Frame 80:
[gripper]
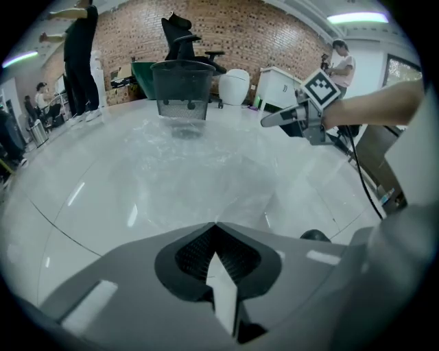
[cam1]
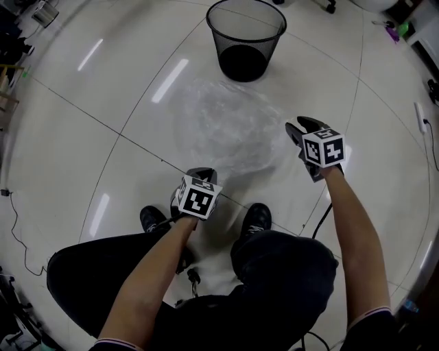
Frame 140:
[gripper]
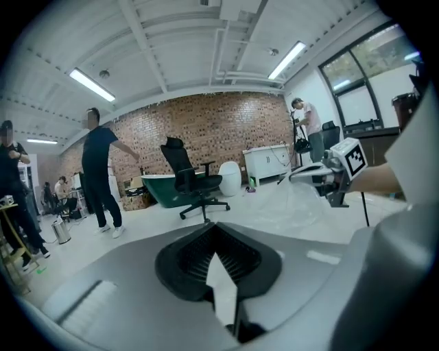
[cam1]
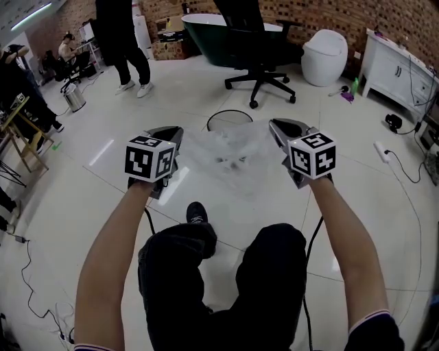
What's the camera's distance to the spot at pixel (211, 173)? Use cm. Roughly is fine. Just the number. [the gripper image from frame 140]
241
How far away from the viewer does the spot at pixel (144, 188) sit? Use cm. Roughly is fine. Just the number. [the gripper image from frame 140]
196
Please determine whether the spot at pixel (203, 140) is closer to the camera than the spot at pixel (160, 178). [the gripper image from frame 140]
no
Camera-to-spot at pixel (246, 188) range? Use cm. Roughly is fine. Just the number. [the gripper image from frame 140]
198
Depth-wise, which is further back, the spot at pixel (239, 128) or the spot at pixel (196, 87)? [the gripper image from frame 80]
spot at pixel (239, 128)
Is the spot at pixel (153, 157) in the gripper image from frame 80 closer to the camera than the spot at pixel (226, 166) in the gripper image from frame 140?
yes
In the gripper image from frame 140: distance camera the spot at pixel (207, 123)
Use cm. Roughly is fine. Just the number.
232
